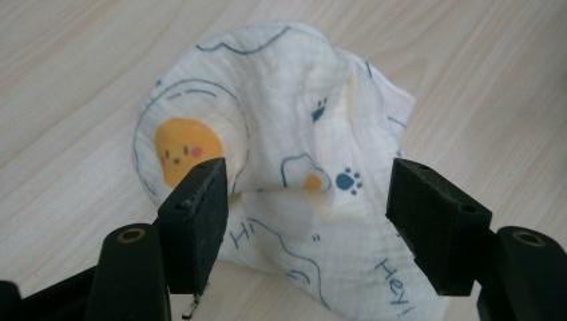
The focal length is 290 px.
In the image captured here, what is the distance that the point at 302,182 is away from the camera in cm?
12.7

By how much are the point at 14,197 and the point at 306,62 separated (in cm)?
17.0

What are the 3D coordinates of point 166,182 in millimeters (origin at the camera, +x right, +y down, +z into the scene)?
(-55, 10, 136)

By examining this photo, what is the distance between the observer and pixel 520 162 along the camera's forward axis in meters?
0.200

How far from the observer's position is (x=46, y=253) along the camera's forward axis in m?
0.154

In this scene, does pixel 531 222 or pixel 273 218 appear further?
pixel 531 222

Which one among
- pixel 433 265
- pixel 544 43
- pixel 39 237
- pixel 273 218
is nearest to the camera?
pixel 433 265

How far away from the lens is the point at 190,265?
0.229 feet

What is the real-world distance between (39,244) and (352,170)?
17.5 cm

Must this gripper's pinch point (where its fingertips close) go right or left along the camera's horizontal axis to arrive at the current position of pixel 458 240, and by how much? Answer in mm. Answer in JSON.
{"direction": "right", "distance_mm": 33}

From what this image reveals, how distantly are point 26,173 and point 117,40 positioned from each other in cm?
9.0

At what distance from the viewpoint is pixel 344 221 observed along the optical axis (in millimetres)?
154

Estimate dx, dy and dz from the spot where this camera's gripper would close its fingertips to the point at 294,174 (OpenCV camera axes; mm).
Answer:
(-5, -2, 12)

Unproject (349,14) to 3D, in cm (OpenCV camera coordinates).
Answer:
(4.5, -10.0, 19.7)

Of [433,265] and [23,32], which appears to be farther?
[23,32]

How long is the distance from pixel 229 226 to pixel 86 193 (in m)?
0.083

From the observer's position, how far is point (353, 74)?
0.512ft

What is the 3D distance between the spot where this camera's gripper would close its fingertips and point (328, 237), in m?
0.037

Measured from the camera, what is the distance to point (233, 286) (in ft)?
0.540

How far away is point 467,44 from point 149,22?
217 mm

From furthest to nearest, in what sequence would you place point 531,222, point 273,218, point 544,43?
point 544,43 > point 531,222 > point 273,218

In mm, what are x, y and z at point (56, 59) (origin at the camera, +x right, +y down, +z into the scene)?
(-132, -59, 167)

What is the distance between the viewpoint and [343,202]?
0.556 feet

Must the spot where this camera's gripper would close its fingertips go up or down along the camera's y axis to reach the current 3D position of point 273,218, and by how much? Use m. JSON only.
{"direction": "down", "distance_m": 0.019}

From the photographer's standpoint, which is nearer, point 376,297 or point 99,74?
point 376,297

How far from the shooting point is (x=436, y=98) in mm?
197

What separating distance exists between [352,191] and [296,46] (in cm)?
8.7
